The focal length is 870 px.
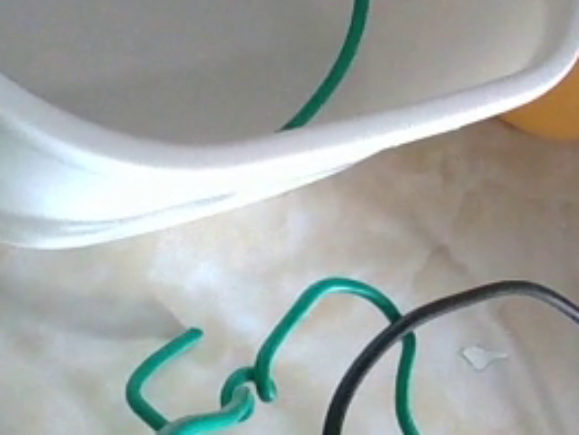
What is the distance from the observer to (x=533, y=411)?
9.42 inches

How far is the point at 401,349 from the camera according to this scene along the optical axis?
22.1 centimetres

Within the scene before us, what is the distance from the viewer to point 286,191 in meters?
0.217

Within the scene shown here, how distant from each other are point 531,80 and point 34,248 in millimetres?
102

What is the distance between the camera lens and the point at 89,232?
0.166 metres

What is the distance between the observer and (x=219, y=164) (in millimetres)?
123

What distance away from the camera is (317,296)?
0.697ft

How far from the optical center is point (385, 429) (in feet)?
0.687

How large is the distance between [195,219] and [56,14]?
5.7cm

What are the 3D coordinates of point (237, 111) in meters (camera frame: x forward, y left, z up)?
(0.217, 0.013, 0.026)

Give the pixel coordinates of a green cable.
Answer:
(217, 420)

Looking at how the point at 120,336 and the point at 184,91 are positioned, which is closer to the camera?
the point at 120,336

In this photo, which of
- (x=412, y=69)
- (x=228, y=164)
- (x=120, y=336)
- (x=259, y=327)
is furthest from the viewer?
(x=412, y=69)

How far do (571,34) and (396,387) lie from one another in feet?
0.287

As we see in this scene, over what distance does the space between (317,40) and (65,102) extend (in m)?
0.079

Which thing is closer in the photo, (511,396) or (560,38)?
(560,38)

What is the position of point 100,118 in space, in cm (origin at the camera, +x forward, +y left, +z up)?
(19.2, 4.2, 2.2)

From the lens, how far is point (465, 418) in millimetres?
225
